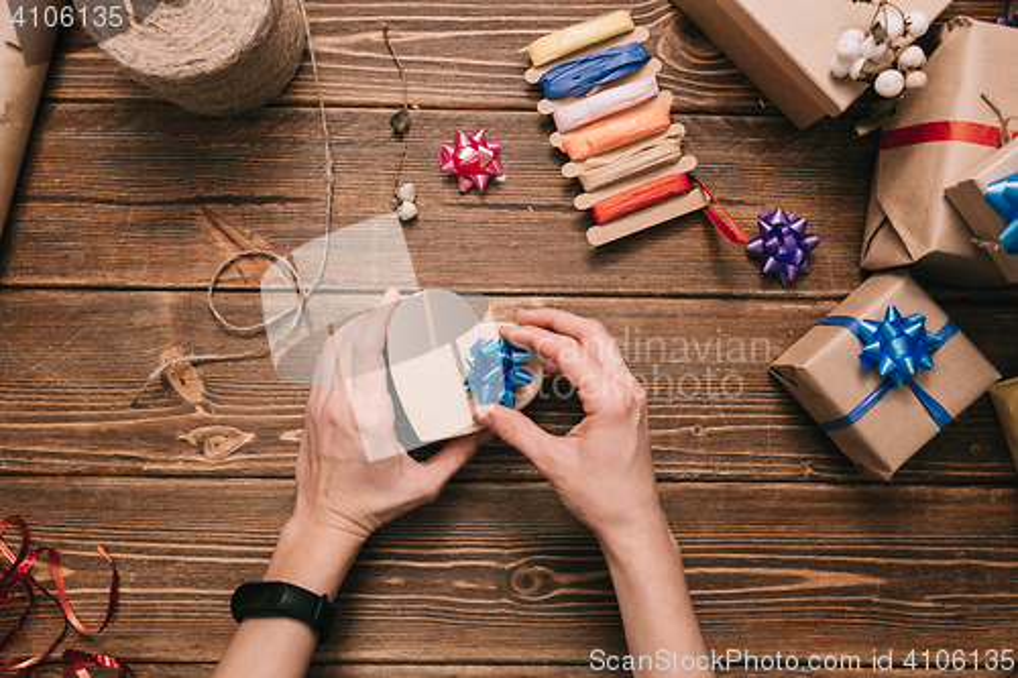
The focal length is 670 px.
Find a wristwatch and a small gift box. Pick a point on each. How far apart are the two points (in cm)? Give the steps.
Wristwatch: pixel (284, 605), depth ≈ 40.0 cm
Small gift box: pixel (884, 373), depth ≈ 41.8 cm
Difference in the image plane ≈ 39.6 cm
Depth difference = 41.8 - 40.0 = 1.8 cm
Straight-line distance = √(difference in the image plane² + depth difference²) = √(39.6² + 1.8²) = 39.6 cm
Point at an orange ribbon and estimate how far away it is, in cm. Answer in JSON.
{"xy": [617, 131], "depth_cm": 46.0}
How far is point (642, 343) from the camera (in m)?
0.477
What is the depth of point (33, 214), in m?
0.475
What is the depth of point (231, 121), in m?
0.479
